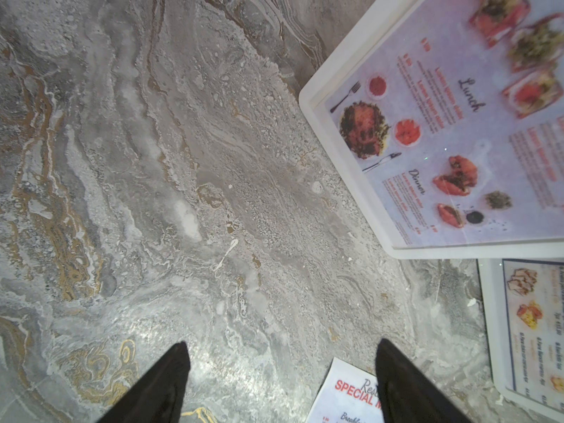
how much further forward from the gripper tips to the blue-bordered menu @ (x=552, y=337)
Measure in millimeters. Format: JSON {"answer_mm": 85}
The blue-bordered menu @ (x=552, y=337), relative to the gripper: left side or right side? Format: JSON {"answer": "right"}
